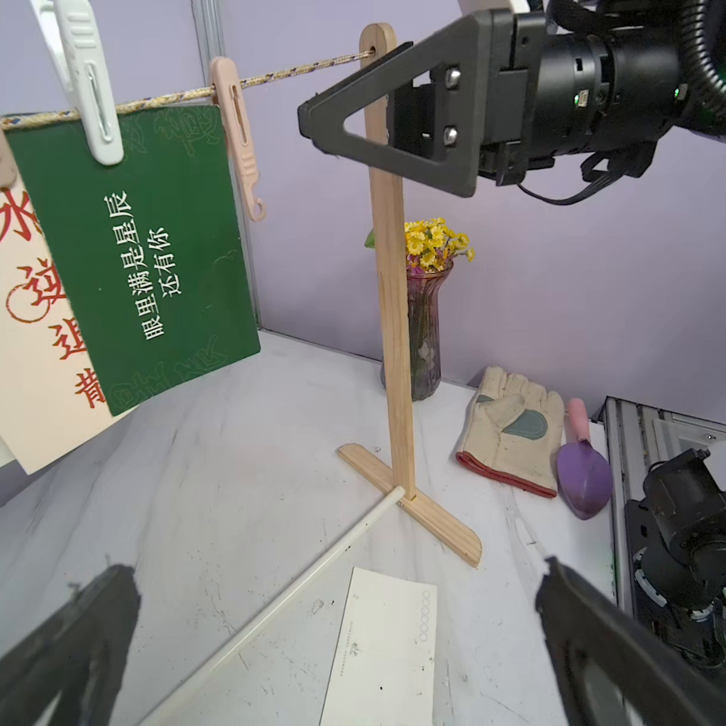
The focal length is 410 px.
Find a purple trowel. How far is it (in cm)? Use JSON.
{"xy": [581, 467], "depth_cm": 54.2}
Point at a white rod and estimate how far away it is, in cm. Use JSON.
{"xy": [255, 626], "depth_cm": 40.8}
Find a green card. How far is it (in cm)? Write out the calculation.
Location: (138, 222)
Opposite edges: (59, 274), (234, 211)
Apparent size = √((234 - 59)² + (274 - 211)²) = 186 px
Physical size ≈ 9.5 cm
Distance from the camera = focal length × physical size / apparent size = 410 × 9.5 / 186 = 20.9 cm
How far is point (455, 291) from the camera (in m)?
0.715
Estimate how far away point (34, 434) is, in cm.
19.5
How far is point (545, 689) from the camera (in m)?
0.365
